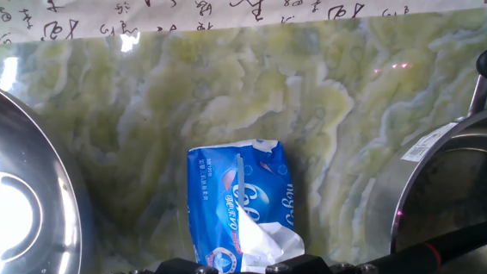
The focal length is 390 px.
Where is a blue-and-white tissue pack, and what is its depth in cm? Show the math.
Location: (239, 181)
Opposite edges: (188, 218), (294, 198)
Size in pixels = sqrt((294 - 188)^2 + (218 - 198)^2) = 108 px
Actual size: about 11.1 cm
Distance = focal length * actual size / size in pixels = 390 * 11.1 / 108 = 40.1 cm
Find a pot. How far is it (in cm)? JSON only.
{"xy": [447, 183], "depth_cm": 41.4}
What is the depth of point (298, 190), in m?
0.426
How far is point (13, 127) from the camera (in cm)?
36.1
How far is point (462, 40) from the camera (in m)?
0.427
